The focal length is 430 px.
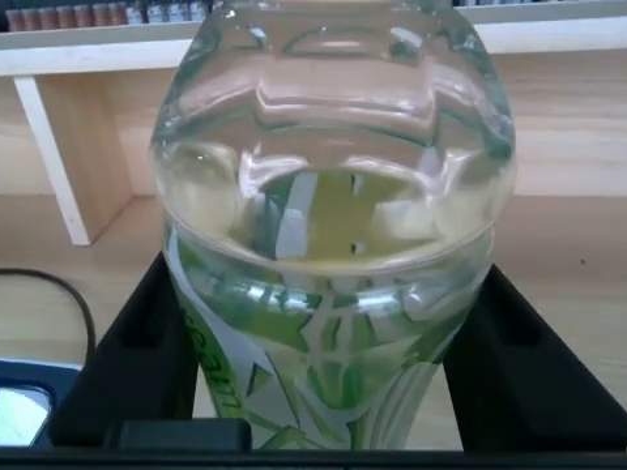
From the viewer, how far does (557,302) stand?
0.888 ft

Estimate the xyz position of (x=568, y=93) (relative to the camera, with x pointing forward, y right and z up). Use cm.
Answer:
(34.2, 19.7, 11.0)

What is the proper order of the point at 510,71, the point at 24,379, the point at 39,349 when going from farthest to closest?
the point at 510,71, the point at 39,349, the point at 24,379

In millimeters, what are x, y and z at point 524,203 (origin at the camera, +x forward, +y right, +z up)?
(377, 180, 27)

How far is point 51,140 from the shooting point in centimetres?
30.8

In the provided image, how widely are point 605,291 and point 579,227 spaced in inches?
3.05

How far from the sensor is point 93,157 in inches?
13.79

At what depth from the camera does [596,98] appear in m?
0.343

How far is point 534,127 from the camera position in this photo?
35.9 cm

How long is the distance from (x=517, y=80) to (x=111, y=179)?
0.351 meters

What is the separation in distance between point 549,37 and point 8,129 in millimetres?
470

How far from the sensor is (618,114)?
349 mm

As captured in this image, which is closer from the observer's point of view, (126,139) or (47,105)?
(47,105)

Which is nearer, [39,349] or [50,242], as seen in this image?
[39,349]

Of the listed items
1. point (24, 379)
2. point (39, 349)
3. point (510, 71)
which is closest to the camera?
point (24, 379)

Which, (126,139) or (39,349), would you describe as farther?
(126,139)

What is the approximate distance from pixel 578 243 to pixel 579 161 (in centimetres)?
9.0

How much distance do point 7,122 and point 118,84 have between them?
13.5cm

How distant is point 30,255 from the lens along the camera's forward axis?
1.080ft

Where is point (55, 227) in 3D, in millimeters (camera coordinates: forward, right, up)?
(362, -230, 6)

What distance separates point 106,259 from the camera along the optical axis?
1.039ft

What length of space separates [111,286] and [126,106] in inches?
6.92

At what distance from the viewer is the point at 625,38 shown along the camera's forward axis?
281 mm
